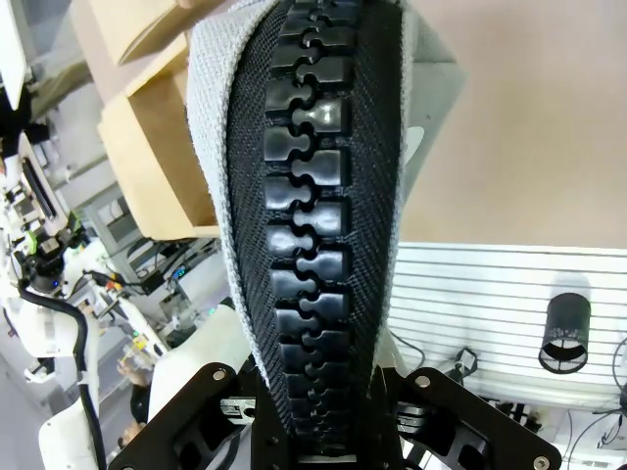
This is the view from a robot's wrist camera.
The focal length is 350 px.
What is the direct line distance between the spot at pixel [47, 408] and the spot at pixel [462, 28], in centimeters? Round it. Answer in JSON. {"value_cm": 576}
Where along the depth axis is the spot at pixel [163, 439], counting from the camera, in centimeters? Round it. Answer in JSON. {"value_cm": 9}
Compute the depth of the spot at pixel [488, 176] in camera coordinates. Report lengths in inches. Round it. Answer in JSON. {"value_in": 12}
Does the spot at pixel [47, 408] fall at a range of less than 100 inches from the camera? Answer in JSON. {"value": false}
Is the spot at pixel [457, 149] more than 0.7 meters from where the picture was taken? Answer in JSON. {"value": false}
